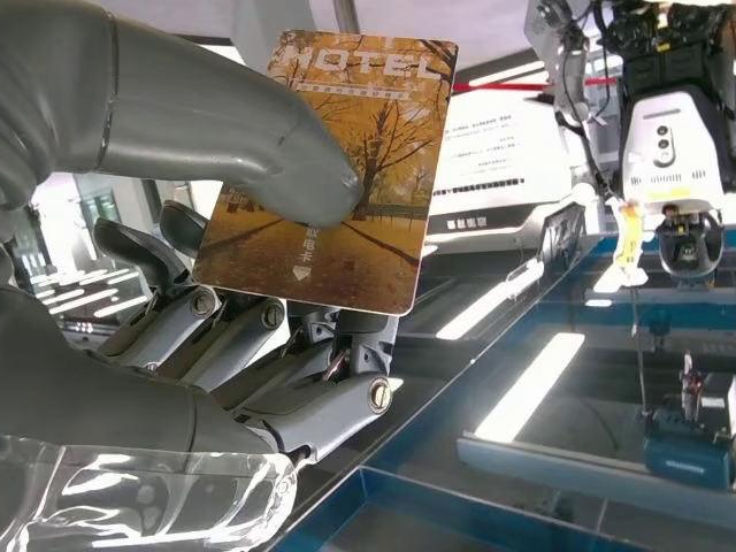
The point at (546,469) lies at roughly 2.31 m from the camera.
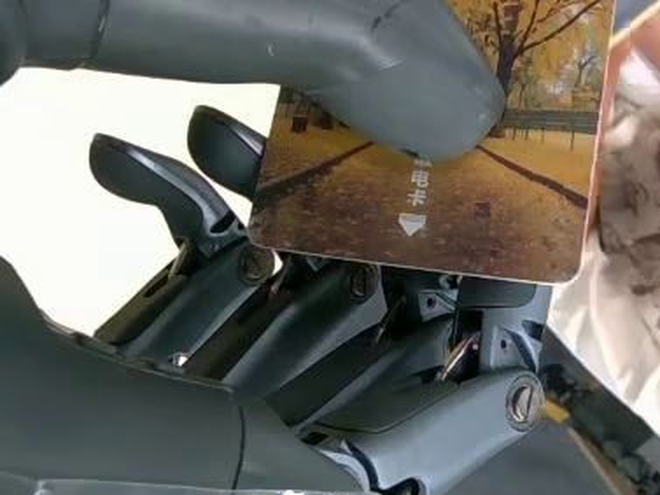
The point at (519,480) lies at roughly 2.55 m from the camera.
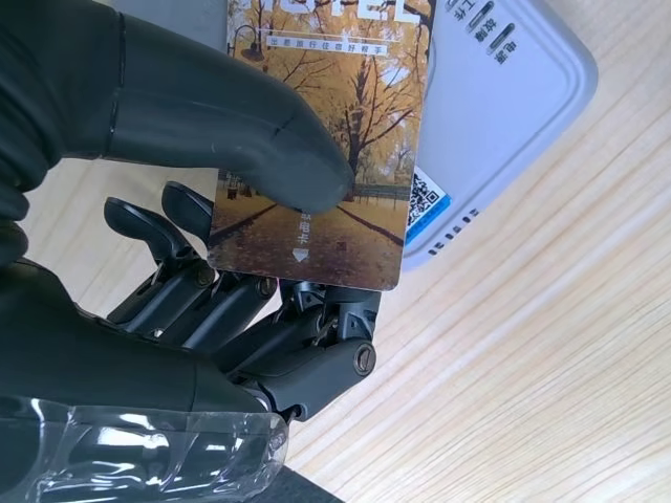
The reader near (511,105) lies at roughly 0.15 m from the camera.
